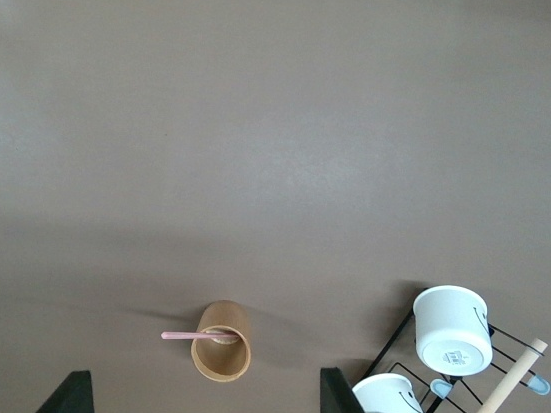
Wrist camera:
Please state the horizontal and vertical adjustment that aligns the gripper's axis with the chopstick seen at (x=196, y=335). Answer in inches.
left: 1.3, then down: 4.5
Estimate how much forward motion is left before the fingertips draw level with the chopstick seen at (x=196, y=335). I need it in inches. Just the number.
13.0
